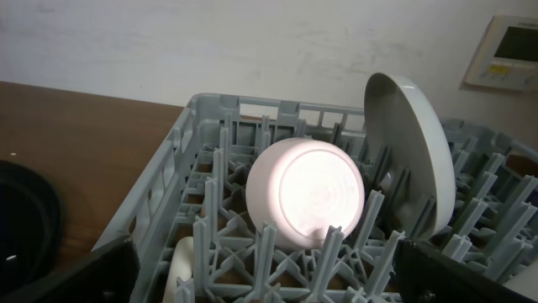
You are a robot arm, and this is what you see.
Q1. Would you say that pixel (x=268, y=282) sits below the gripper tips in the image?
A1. Yes.

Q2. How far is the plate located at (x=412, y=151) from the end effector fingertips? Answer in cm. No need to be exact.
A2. The plate located at (x=412, y=151) is 26 cm away.

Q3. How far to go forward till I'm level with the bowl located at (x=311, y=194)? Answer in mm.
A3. 138 mm in the pointing direction.

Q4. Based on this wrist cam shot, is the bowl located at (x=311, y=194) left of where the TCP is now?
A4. No.

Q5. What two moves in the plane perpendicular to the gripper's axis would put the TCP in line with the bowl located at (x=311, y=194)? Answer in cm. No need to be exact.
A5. The in-plane displacement from the gripper axis to the bowl located at (x=311, y=194) amounts to 4 cm to the right and 7 cm down.

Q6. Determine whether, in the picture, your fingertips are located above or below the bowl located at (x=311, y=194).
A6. The fingertips appear below the bowl located at (x=311, y=194) in the picture.

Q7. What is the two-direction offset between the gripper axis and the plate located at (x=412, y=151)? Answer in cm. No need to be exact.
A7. It's 16 cm to the right and 5 cm down.

